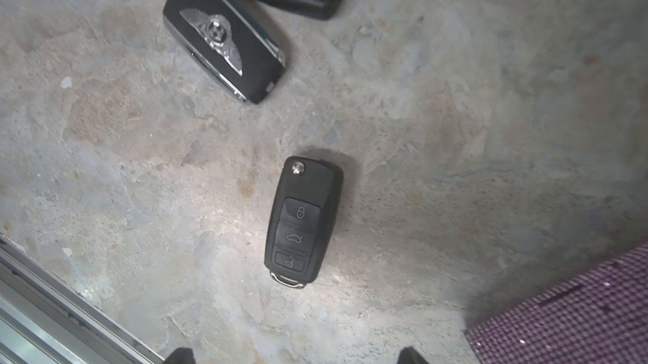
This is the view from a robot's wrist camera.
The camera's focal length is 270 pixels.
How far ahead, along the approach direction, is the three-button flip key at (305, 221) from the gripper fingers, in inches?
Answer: Around 2.4 inches forward.
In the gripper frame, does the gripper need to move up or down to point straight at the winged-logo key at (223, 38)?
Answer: It's up.
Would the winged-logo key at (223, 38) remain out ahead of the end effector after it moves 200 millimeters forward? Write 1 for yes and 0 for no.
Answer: 0
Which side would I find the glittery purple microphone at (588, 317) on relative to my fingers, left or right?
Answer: Right, judging by the image.
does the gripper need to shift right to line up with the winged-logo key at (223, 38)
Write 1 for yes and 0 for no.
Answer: 0
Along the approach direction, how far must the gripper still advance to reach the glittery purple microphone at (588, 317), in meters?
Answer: 0.018 meters more.
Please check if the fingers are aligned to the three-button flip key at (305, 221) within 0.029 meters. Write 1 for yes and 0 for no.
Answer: 1
